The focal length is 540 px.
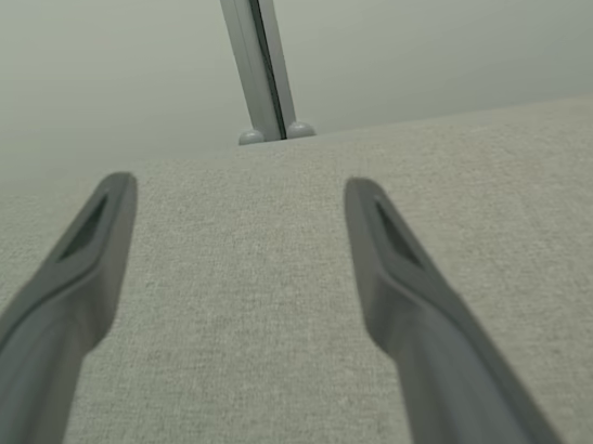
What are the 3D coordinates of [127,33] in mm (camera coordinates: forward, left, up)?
(665, 226, 252)

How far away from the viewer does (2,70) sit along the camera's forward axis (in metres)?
0.706

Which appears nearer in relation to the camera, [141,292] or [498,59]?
[141,292]

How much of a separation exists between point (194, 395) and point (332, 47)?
532 millimetres

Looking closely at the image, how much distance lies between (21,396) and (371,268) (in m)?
0.054

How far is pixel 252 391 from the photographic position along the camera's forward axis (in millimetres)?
238

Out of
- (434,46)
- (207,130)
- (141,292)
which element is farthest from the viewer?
(207,130)

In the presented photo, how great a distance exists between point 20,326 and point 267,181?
32.1 cm

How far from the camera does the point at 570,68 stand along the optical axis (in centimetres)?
66.8

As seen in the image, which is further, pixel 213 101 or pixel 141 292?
pixel 213 101

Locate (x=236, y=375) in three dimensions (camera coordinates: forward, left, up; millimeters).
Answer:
(245, 28, -69)

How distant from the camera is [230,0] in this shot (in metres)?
0.639

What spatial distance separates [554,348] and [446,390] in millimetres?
187

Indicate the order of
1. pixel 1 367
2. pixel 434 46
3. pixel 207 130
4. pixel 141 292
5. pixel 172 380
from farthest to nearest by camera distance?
1. pixel 207 130
2. pixel 434 46
3. pixel 141 292
4. pixel 172 380
5. pixel 1 367

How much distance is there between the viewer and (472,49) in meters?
0.661

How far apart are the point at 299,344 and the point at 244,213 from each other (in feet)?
0.399

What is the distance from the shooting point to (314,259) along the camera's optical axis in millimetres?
299

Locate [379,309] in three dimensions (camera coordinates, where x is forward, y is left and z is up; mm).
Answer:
(87, -13, -14)

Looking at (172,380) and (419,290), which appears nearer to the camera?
(419,290)

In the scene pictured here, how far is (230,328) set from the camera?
0.878 ft

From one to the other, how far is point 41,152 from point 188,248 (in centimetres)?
57.7

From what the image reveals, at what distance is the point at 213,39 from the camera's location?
66.7cm

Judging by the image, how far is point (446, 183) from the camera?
0.343m
